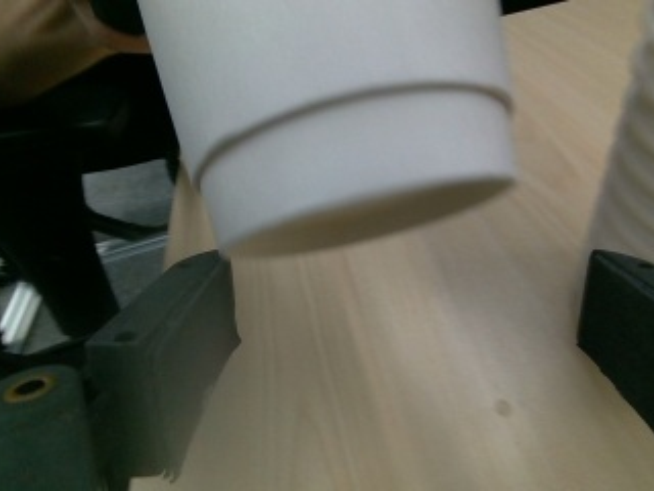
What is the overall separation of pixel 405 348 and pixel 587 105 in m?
0.246

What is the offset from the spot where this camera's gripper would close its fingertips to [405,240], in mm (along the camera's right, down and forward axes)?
(26, -9, 140)

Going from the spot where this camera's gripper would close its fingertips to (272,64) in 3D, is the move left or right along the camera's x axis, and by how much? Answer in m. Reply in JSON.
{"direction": "left", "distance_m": 0.028}

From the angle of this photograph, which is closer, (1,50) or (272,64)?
(272,64)

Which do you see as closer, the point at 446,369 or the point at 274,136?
the point at 274,136

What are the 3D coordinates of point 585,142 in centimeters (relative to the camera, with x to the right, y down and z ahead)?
(17.3, -6.9, 28.1)

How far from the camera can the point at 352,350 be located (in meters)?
0.206

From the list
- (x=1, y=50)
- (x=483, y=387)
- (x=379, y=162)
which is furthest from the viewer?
(x=1, y=50)

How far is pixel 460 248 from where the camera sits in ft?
0.778

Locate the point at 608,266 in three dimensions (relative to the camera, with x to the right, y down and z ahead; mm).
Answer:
(56, 4, 83)

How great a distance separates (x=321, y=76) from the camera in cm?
7.2

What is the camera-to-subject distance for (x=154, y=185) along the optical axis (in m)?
1.188

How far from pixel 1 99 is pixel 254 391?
11.47 inches

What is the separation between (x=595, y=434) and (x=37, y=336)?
1.099m

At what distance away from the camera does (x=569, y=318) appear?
0.629ft

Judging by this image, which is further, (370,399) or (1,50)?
(1,50)

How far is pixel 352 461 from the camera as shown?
0.559 ft

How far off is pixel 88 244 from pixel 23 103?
0.124 meters

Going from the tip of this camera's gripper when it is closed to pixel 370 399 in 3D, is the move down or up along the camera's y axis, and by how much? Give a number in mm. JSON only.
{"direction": "down", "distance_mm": 59}

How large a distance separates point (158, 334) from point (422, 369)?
144 millimetres

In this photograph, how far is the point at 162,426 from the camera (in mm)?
70

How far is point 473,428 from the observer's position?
6.61 inches

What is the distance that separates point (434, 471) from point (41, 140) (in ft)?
1.118

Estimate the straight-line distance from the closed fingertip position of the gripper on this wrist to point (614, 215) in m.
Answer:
0.091

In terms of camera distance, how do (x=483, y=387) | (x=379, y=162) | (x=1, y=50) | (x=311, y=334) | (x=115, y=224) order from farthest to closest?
1. (x=115, y=224)
2. (x=1, y=50)
3. (x=311, y=334)
4. (x=483, y=387)
5. (x=379, y=162)

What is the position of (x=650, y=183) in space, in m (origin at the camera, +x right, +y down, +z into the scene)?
(0.097, -0.019, 0.124)

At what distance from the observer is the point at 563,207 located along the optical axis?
24.3cm
